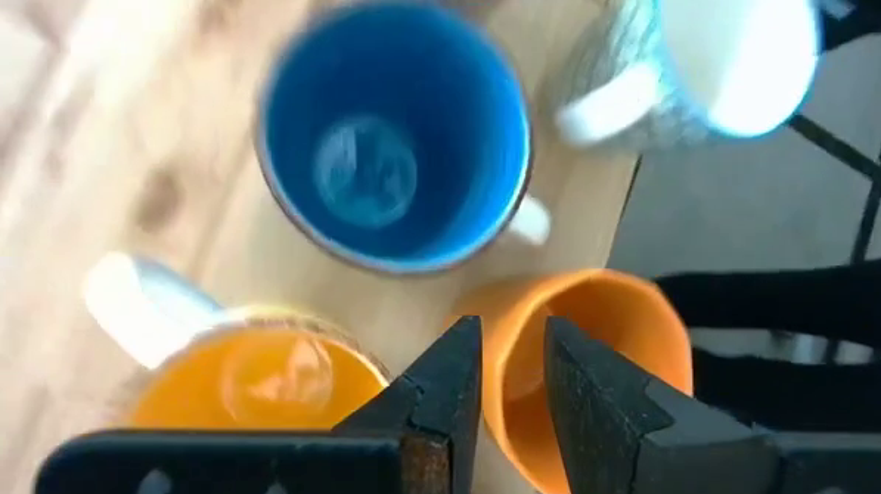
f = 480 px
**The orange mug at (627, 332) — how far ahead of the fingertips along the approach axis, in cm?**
9.4 cm

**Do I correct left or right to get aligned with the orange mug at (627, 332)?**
Right

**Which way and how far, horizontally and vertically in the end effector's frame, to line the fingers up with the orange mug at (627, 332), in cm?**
5.8 cm right, then 5.1 cm down

